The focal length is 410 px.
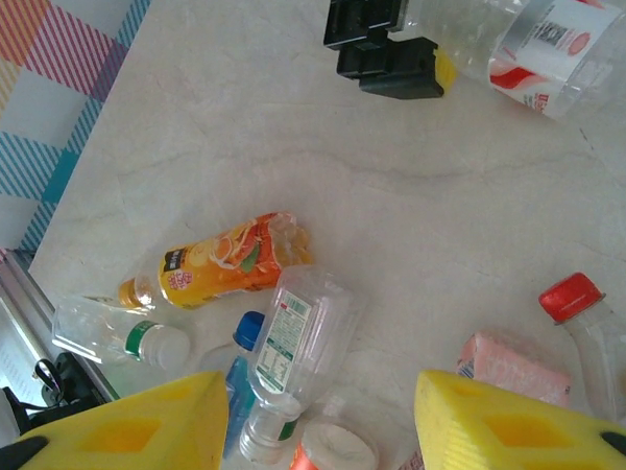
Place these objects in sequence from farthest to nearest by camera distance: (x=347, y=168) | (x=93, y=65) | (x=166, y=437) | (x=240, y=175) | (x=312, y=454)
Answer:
(x=93, y=65) → (x=240, y=175) → (x=347, y=168) → (x=312, y=454) → (x=166, y=437)

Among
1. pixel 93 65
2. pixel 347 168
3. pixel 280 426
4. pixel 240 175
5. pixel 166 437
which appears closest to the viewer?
pixel 166 437

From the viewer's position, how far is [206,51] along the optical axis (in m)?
0.462

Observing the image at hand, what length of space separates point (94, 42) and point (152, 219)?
28.3 cm

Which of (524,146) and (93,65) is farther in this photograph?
(93,65)

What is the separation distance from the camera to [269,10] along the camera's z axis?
42.3cm

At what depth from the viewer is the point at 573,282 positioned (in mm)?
232

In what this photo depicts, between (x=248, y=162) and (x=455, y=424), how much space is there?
0.371 meters

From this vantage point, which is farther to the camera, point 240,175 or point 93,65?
point 93,65

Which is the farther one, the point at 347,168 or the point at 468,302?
the point at 347,168

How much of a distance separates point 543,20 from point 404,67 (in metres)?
0.082

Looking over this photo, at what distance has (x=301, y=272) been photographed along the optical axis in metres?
0.305

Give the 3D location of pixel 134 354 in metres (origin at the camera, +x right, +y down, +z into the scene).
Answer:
(-0.172, 0.115, 0.391)

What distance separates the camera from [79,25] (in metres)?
0.532

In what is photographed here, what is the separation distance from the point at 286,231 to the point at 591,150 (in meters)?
0.224

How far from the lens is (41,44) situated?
1.676ft

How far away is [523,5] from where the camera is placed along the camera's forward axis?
246 mm

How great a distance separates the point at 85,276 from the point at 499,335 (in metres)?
0.481

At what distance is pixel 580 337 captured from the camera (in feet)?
0.776

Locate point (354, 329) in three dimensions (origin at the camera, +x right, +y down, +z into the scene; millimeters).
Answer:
(33, 76, 330)

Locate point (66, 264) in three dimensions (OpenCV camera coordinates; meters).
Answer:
(-0.328, 0.040, 0.541)

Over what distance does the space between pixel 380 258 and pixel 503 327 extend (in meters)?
0.104

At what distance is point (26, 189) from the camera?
58.9cm
